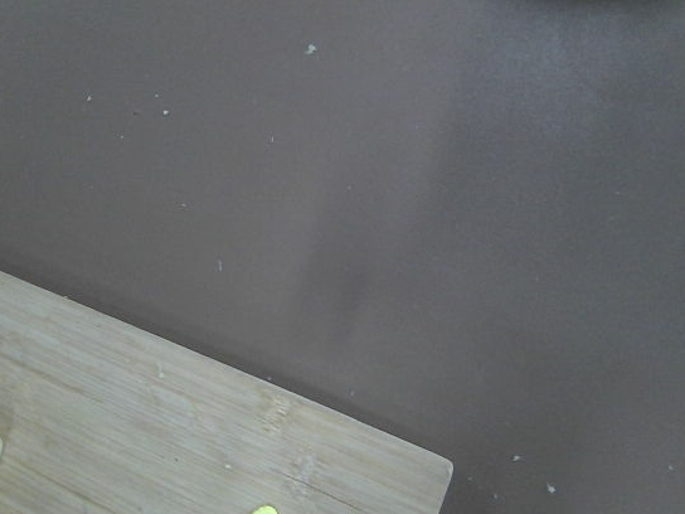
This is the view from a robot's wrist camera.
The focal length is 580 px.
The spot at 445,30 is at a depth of 30.3 cm.
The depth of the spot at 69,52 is 34.7 cm.
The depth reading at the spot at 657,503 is 25.7 cm.
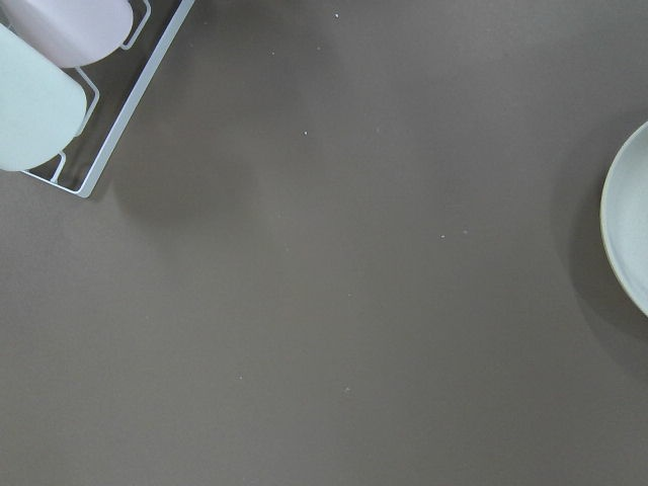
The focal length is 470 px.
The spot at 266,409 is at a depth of 35.8 cm.
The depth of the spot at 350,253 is 37.6 cm.
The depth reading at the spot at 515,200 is 38.0 cm.
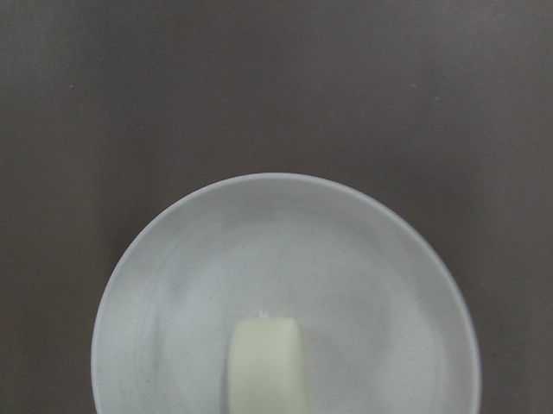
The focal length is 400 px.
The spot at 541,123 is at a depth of 21.6 cm.
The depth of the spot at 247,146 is 24.5 cm.
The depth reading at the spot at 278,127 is 24.2 cm.
